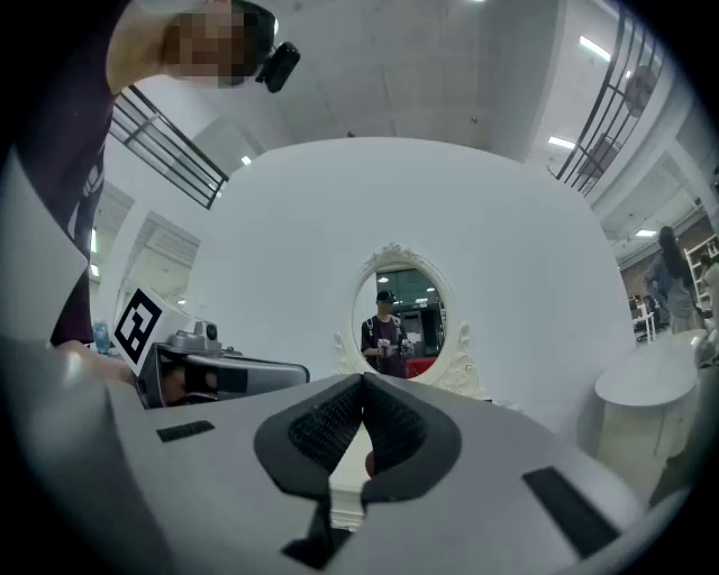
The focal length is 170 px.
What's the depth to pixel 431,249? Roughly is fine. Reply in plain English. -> Relative to the camera, pixel 431,249 sits at a depth of 825 mm.
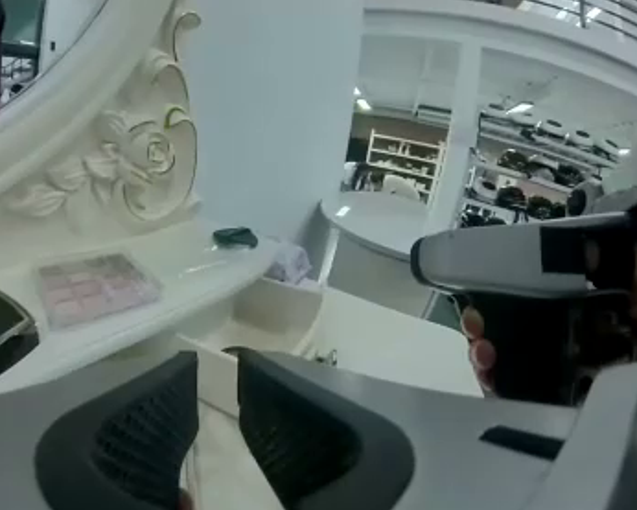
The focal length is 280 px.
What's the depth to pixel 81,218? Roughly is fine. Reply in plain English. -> Relative to the camera, pixel 81,218 sits at a depth of 191 mm.
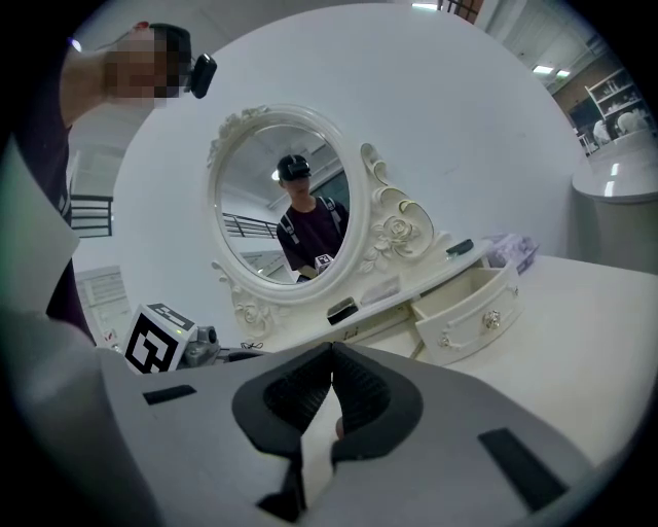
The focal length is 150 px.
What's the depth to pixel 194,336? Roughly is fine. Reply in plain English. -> Relative to the camera, pixel 194,336 sits at a depth of 135 mm.
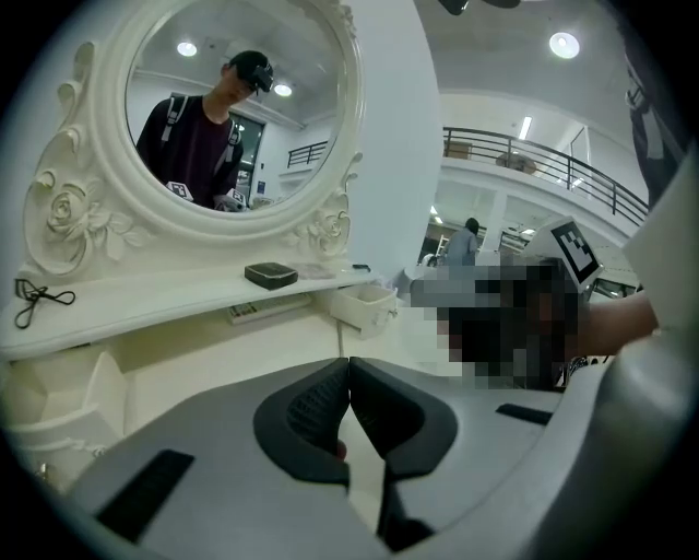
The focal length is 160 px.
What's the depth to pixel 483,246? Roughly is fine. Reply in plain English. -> Relative to the camera, pixel 483,246 sits at a depth of 2738 mm.
